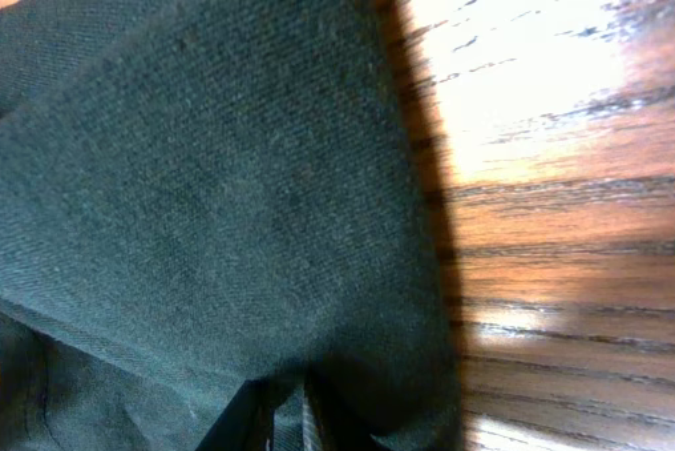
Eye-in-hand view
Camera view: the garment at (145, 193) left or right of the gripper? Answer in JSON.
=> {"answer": "left"}
